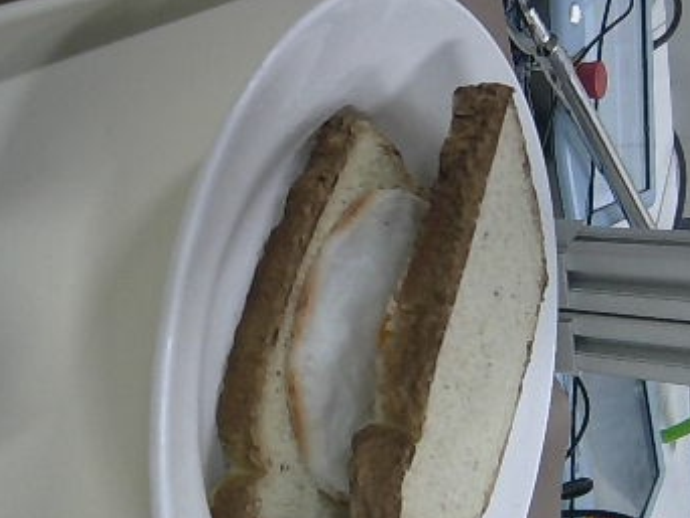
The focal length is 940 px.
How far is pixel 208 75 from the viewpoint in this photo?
0.249 meters

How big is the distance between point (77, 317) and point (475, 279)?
111 millimetres

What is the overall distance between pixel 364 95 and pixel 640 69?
639mm

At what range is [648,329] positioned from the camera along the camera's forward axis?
1.352ft

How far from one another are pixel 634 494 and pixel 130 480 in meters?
0.792

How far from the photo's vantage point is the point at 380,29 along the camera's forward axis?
26.3cm

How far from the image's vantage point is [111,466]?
0.227 meters

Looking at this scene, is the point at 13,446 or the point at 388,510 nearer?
the point at 13,446

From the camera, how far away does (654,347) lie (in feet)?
1.362

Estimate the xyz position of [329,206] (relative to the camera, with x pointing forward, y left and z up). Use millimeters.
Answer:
(258, 4, 14)

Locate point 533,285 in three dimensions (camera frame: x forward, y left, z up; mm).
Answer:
(318, -62, -9)

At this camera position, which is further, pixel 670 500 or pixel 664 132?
pixel 670 500

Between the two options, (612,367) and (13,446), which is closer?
(13,446)

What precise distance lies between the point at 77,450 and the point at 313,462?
0.065 metres

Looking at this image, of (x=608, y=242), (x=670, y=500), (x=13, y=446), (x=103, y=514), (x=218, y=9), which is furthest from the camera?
(x=670, y=500)

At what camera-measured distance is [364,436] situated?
24.5 cm

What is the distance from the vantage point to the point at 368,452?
0.242 m

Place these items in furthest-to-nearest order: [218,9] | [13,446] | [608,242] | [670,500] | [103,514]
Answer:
[670,500]
[608,242]
[218,9]
[103,514]
[13,446]

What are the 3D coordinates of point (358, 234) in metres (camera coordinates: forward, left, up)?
(0.267, -0.004, 0.007)

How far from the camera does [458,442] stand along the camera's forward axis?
0.266 metres

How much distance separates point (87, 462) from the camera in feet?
0.722

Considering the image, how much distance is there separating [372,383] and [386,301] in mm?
24

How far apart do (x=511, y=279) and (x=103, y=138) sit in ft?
0.454
